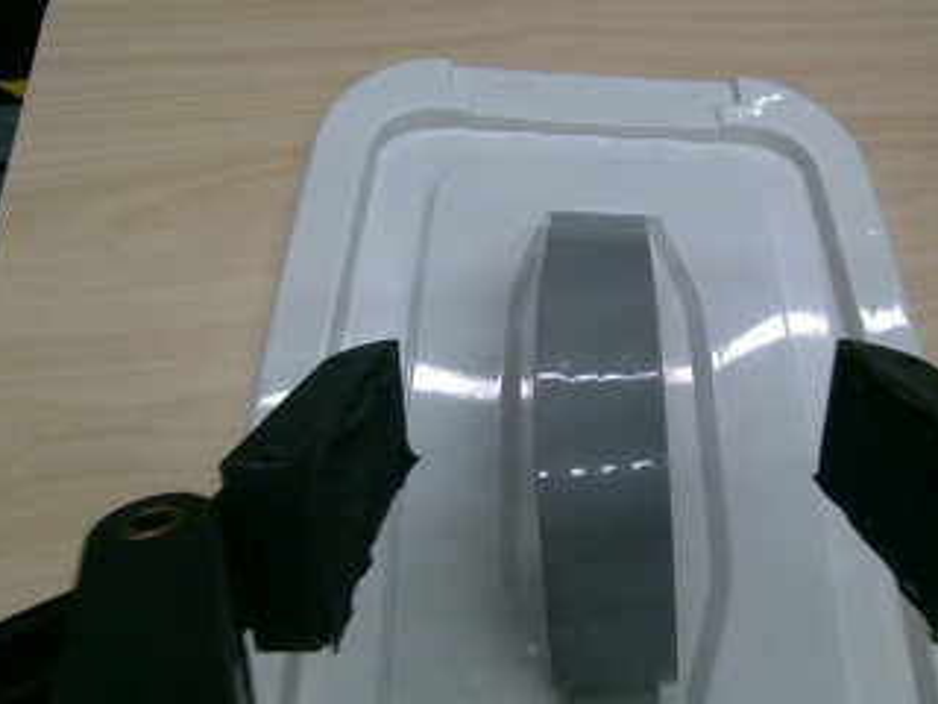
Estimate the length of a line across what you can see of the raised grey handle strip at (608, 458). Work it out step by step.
Real span ≈ 2.5 cm
Endpoints: (534, 462), (666, 456)
Span in the image = sqrt((666 - 534)^2 + (462 - 456)^2) = 132 px
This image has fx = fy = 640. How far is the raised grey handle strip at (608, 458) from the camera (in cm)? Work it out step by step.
Depth = focal length * real span / span in the image = 640 * 2.5 / 132 = 12.1 cm
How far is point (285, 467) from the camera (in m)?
0.066
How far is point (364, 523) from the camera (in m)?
0.082
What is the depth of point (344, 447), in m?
0.076
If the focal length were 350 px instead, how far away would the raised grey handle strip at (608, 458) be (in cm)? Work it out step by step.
Depth = focal length * real span / span in the image = 350 * 2.5 / 132 = 6.6 cm
